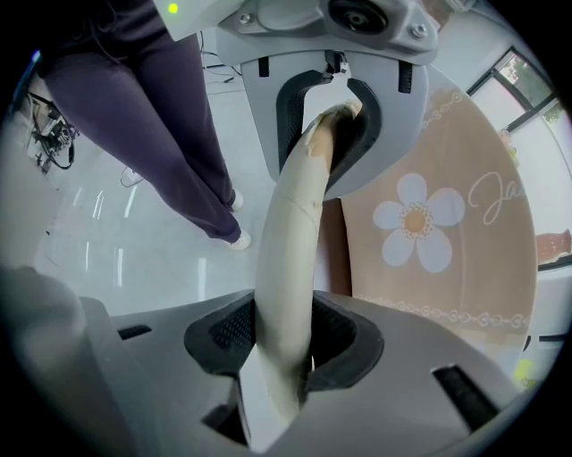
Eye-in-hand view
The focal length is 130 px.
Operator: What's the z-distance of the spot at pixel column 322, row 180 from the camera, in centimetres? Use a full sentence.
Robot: Looking through the camera, the spot at pixel column 322, row 180 is about 9.0 centimetres away.
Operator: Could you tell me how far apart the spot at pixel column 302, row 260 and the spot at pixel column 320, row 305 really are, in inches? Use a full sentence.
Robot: The real-world distance between the spot at pixel column 302, row 260 and the spot at pixel column 320, row 305 is approximately 1.4 inches.
